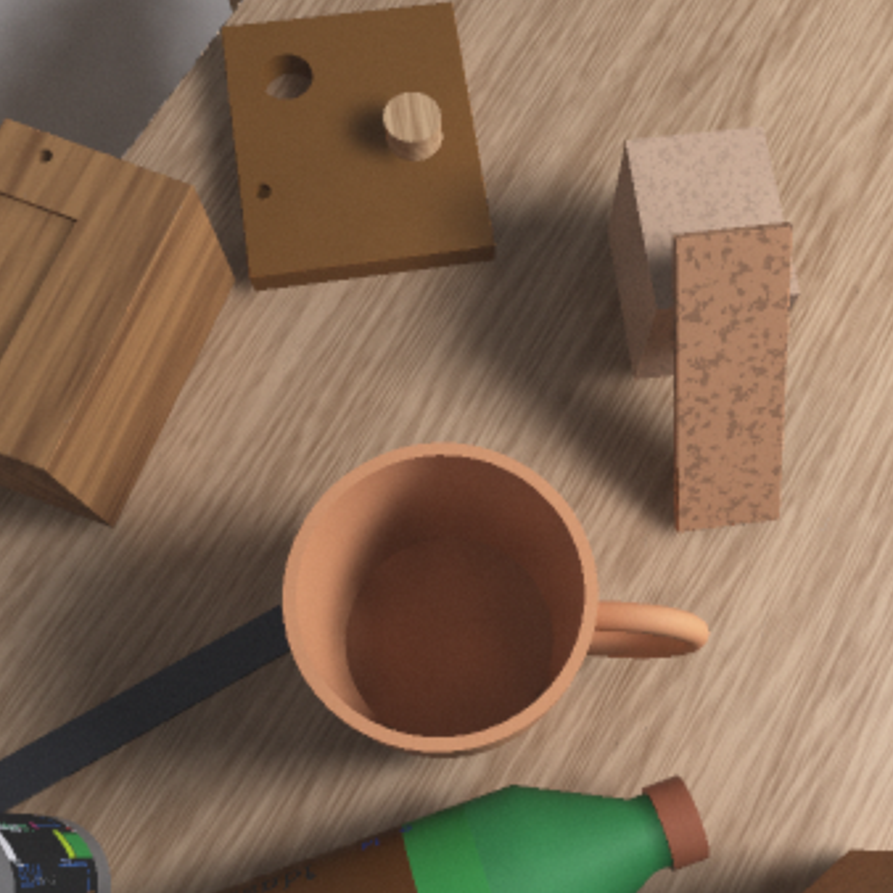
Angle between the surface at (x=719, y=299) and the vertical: 43 degrees
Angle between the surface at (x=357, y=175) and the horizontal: 0 degrees
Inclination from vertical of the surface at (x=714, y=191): 90 degrees
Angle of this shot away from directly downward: 19 degrees
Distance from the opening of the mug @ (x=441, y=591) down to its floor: 0.09m
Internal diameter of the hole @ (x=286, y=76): 0.02m
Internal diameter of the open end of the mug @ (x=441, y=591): 0.09m
